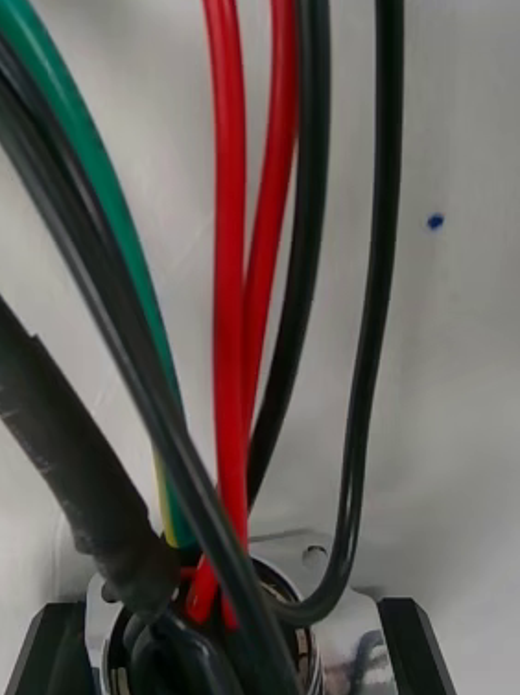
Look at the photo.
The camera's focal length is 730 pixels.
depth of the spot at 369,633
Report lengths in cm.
About 9.6 cm.
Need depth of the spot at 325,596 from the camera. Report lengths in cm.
9.3 cm or so.
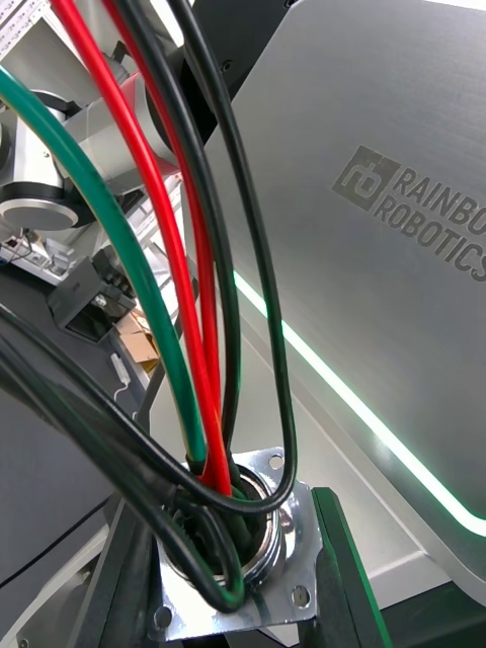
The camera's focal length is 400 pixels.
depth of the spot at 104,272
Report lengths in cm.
About 280.7 cm.
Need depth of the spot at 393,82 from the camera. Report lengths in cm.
12.6 cm or so.
